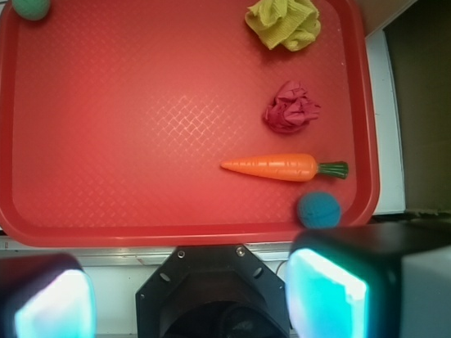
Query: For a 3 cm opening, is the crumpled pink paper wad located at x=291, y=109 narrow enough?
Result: no
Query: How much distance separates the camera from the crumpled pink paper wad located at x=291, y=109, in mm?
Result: about 256 mm
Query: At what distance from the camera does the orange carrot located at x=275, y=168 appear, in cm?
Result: about 27.0 cm
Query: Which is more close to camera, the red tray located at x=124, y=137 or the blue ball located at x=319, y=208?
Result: the blue ball
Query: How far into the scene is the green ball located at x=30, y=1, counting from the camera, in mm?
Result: about 272 mm
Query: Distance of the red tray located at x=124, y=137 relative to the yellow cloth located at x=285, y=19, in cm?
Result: about 20.1 cm
